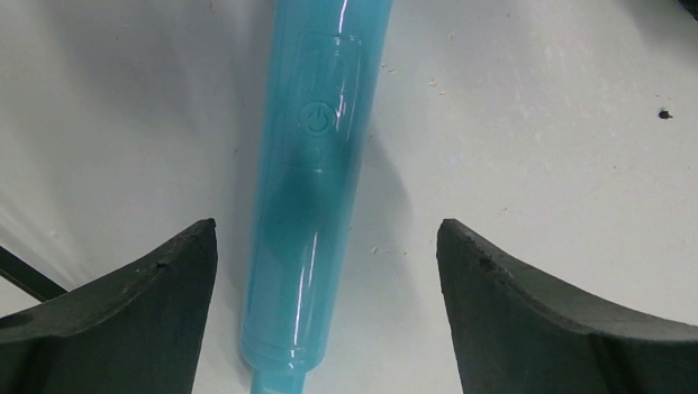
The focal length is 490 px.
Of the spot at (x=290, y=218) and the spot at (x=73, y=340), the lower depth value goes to the spot at (x=73, y=340).
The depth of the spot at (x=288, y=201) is 14.8 cm.
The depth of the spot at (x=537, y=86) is 16.5 cm.
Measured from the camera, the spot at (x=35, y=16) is 16.2 cm away.
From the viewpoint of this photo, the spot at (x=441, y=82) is 16.6 cm away.
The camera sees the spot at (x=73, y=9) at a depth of 16.1 cm.
